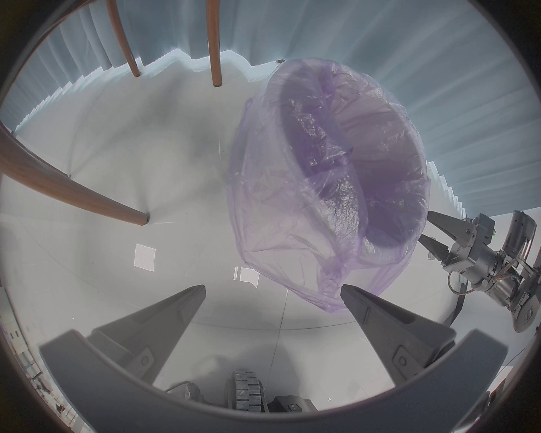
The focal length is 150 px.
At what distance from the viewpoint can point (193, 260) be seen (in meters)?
0.279

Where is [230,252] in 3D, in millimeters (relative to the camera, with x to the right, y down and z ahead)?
(-85, 76, 300)

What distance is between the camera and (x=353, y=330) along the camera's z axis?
35.2cm

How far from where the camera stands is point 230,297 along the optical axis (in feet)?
0.941

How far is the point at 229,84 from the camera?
1.117 ft

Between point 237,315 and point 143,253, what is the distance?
25.1cm

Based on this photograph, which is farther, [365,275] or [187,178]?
[365,275]

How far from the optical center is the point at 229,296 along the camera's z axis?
28.6 centimetres

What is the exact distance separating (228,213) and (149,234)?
185 millimetres

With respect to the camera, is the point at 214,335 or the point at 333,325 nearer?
the point at 214,335

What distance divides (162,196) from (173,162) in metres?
0.081

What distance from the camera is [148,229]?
0.261m

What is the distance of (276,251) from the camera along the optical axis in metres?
0.325

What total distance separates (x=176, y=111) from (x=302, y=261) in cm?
51.6

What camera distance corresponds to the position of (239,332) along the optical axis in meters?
0.280

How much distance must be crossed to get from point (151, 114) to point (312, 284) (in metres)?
0.632

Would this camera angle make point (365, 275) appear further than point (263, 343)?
Yes

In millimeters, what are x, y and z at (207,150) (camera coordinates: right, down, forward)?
(-147, -156, 310)

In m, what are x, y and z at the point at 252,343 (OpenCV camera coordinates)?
(-0.041, 0.306, 0.282)

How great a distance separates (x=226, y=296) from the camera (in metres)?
0.285

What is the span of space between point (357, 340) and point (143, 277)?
65.2 cm
